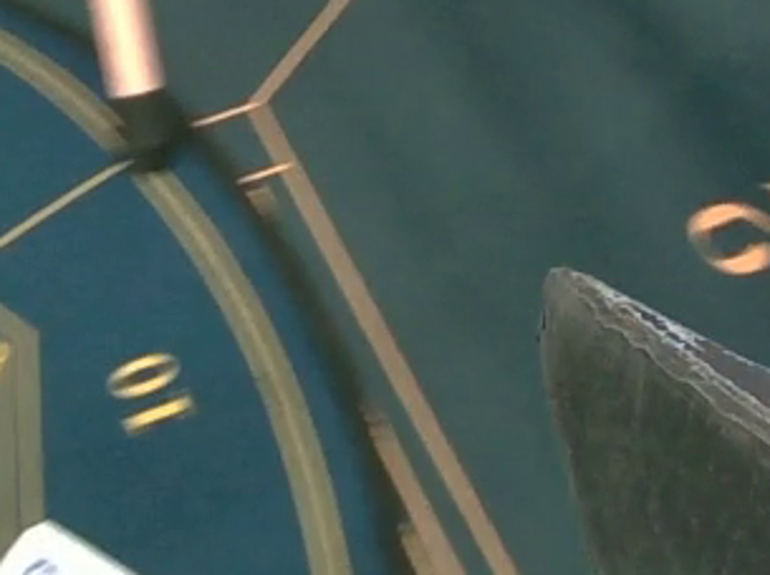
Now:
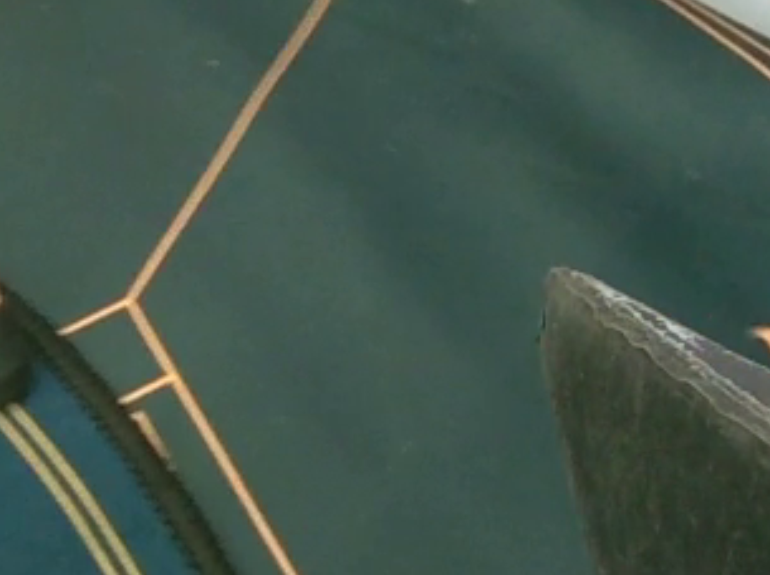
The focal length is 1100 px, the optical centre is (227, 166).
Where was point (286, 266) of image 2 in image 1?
[387, 91]
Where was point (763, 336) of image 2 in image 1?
out of view
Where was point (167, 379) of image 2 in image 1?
[285, 167]
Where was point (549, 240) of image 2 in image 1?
[608, 94]
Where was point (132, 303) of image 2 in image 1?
[262, 105]
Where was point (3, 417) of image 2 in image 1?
[148, 181]
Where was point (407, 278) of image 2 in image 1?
[486, 111]
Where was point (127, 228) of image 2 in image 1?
[257, 48]
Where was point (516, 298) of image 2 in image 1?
[574, 136]
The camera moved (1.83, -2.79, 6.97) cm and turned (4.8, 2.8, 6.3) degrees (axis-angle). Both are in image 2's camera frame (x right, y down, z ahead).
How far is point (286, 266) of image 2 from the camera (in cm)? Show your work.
Same point in image 1: (387, 91)
Lens distortion: small
Corrected for the turn = (387, 91) rotated by (-4.8, -2.8, -6.3) degrees = (328, 169)
Parallax in y = 169 - 266 = -97 px
Pixels from centre = 169 - 166 = 3 px
Depth = (focal length * move down - pixels from centre * move ahead) / parallax = (1100 * (-2.79) - 3 * 6.97) / (-97) = (-3069 - 20.91) / (-97) = -3089.91 / (-97) = 31.9 cm
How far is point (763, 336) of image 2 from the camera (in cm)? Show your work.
Same point in image 1: out of view, so can't triangulate
Depth ~ 29.1 cm
